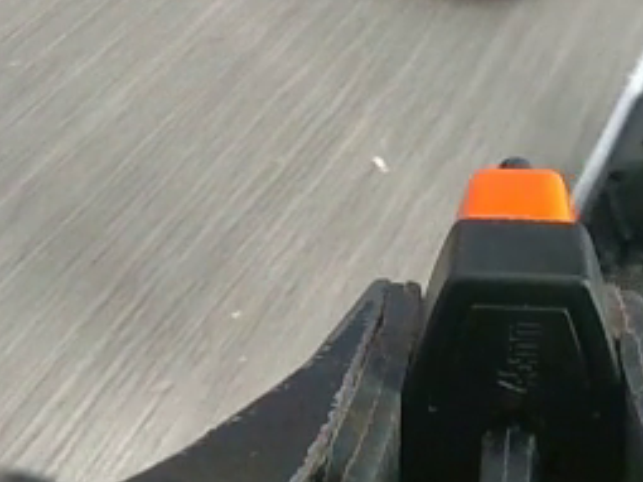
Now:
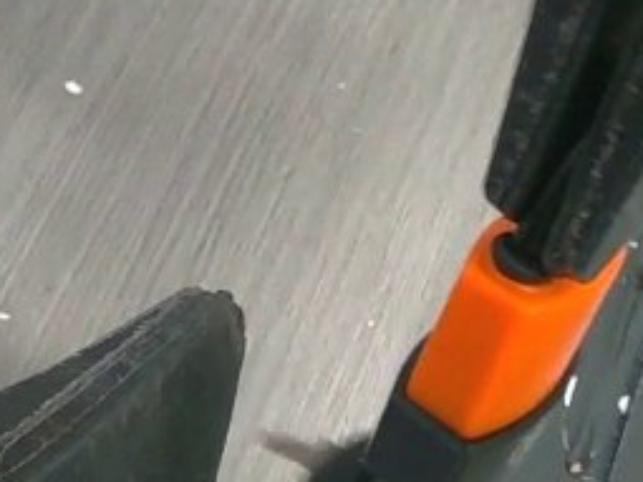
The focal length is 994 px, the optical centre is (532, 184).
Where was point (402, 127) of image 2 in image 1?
[287, 365]
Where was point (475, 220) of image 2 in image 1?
hidden
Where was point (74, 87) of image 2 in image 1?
out of view
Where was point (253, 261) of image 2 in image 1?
[111, 472]
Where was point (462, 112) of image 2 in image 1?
hidden
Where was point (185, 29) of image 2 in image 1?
[97, 230]
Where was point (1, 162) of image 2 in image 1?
out of view
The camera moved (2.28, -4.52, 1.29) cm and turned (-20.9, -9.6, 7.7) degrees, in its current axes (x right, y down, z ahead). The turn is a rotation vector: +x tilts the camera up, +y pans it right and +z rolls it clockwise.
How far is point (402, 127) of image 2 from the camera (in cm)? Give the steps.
Match in image 1: (287, 365)
Lens distortion: small
With the camera's turn undone = (287, 365) rotated by (20.9, 9.6, -7.7) degrees = (461, 18)
Parallax in y = 18 − 127 = -109 px
Pixels from centre = 18 − 184 = -166 px
Depth = (focal length × move down − pixels from centre × move ahead) ÷ parallax = (994 × (-4.52) − (-166) × 1.29) ÷ (-109) = (-4492.88 − (-214.14)) ÷ (-109) = -4278.74 ÷ (-109) = 39.3 cm
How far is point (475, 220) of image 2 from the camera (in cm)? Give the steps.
Match in image 1: hidden, so can't triangulate
Estimated depth ≈ 40.6 cm
